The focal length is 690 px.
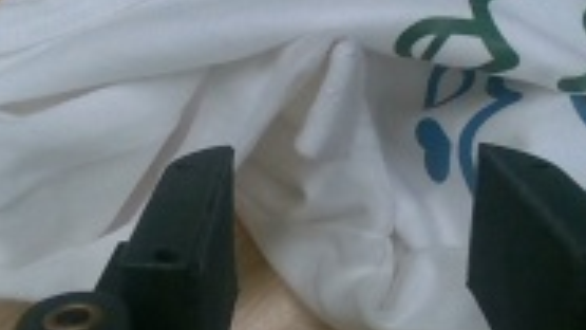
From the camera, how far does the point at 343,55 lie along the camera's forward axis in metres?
0.136

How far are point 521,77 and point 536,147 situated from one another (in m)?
0.019

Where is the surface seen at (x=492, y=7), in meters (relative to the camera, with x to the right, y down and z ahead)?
(0.040, -0.032, 0.140)

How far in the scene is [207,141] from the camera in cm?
14.4

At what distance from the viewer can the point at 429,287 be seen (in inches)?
5.05

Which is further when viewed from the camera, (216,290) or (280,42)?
(280,42)

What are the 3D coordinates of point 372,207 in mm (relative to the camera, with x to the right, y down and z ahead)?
(16, 9, 143)

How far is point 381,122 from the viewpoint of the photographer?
0.155m

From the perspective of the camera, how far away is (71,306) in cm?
7.1

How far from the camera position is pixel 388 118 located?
15.5cm

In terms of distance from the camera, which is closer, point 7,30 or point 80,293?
point 80,293

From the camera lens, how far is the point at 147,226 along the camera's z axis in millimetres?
82

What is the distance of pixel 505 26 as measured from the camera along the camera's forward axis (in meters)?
0.137

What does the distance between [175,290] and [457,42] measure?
8.4 centimetres

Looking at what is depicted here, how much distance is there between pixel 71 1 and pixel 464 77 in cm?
9.3

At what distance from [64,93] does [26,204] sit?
0.083 feet

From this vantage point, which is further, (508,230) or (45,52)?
(45,52)

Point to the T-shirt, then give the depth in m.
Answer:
(305, 122), 0.140 m
